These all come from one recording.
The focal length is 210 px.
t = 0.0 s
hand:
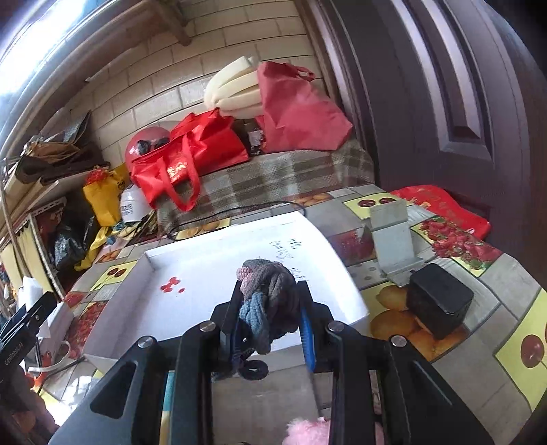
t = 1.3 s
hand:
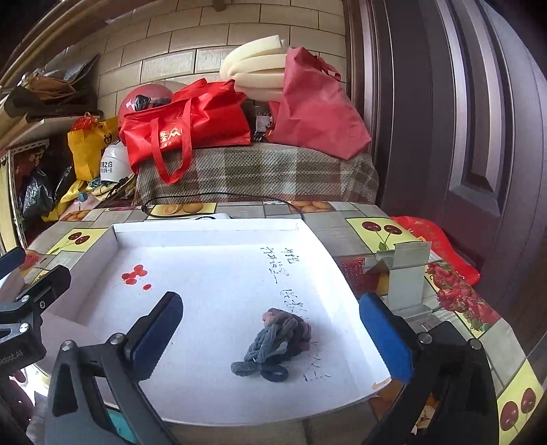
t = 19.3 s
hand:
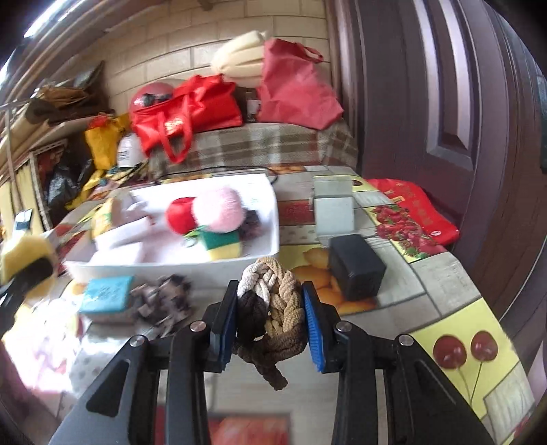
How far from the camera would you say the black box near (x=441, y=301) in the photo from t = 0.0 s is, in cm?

12.5 centimeters.

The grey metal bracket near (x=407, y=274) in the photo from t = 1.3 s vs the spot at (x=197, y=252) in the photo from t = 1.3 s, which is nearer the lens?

The grey metal bracket near (x=407, y=274) in the photo from t = 1.3 s.

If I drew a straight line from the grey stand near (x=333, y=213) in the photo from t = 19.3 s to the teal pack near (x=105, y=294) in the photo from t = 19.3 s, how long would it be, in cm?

30.1 centimeters.

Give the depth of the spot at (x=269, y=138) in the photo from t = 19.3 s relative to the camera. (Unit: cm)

62.2 centimeters.

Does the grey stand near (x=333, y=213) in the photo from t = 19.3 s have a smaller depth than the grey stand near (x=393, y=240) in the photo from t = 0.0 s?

No.

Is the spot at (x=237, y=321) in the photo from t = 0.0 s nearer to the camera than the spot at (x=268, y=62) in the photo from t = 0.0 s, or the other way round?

The spot at (x=237, y=321) in the photo from t = 0.0 s.

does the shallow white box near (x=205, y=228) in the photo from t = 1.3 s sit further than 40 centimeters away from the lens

No.

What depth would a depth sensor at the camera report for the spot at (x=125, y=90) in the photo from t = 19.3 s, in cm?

74.0 centimeters.

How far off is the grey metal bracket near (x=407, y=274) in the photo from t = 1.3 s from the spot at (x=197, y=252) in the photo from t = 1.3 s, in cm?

27.0 centimeters.

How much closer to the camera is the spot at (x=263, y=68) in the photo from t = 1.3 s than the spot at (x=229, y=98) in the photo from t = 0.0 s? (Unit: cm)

10.6 centimeters.

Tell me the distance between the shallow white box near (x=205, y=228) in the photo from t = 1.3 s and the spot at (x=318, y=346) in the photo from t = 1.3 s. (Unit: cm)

21.2 centimeters.

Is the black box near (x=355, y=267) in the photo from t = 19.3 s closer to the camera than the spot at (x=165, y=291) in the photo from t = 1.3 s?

Yes.

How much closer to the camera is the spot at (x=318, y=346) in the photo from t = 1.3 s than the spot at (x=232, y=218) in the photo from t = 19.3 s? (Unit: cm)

6.3 centimeters.

